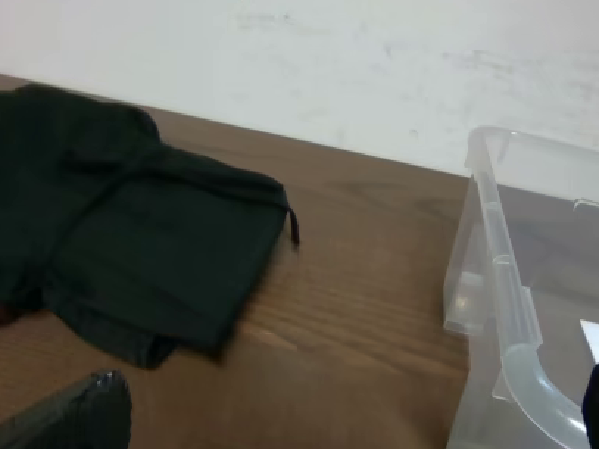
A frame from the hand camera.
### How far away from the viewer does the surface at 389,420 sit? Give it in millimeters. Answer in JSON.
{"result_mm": 287}

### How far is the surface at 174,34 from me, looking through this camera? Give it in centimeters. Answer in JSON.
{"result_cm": 59.2}

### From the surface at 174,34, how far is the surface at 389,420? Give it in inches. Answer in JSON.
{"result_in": 19.9}

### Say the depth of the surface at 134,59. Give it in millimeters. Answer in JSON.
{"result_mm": 621}

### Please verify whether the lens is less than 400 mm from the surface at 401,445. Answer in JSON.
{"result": true}

